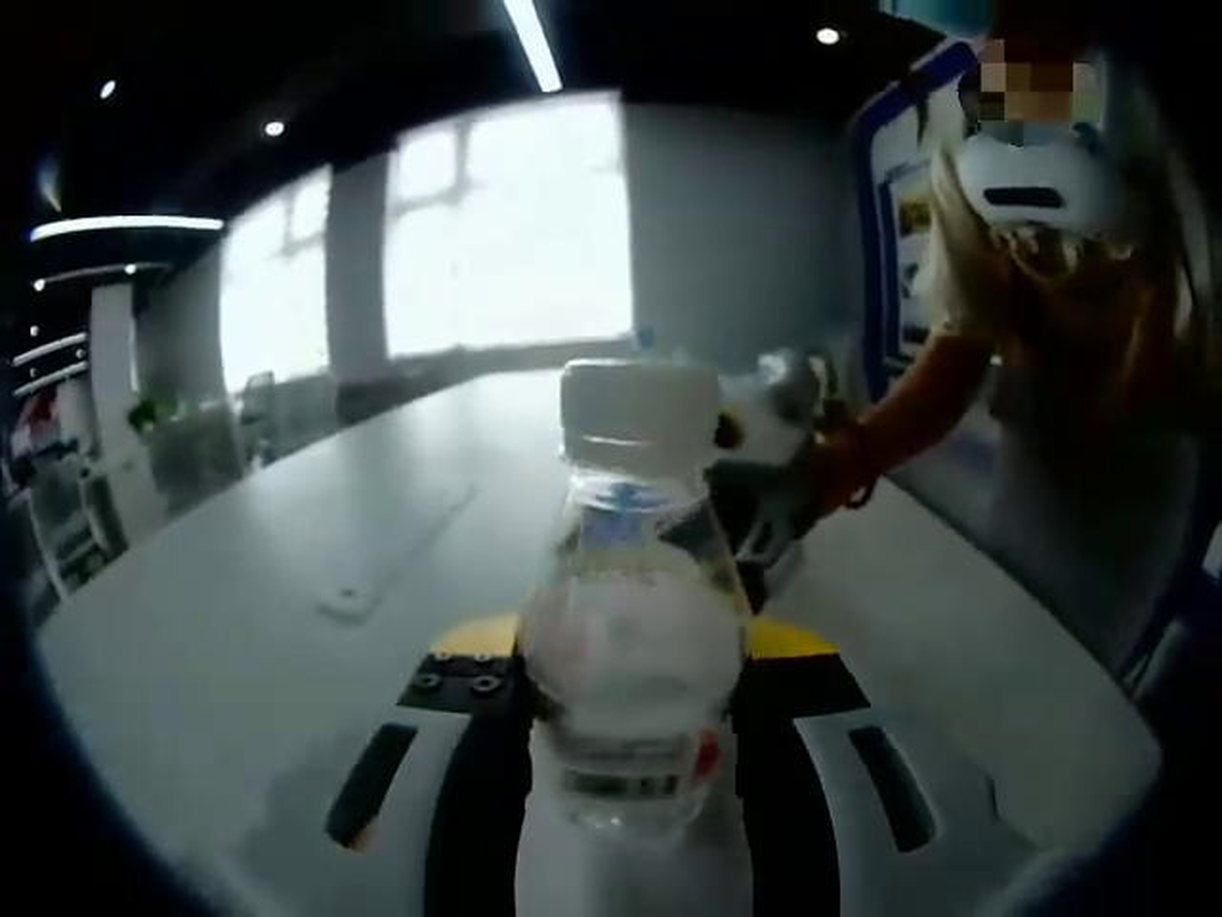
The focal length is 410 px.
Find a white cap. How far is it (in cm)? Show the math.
Location: (638, 419)
Edge pixels: (561, 414), (716, 423)
Size in pixels = sqrt((716 - 561)**2 + (423 - 414)**2) = 155 px
True size ~ 2.9 cm
Distance = focal length * true size / size in pixels = 410 * 2.9 / 155 = 7.7 cm
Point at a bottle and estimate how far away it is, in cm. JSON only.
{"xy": [634, 621], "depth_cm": 7.4}
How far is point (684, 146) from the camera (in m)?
2.036
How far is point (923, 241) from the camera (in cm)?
150.7
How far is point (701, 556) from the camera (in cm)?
8.0
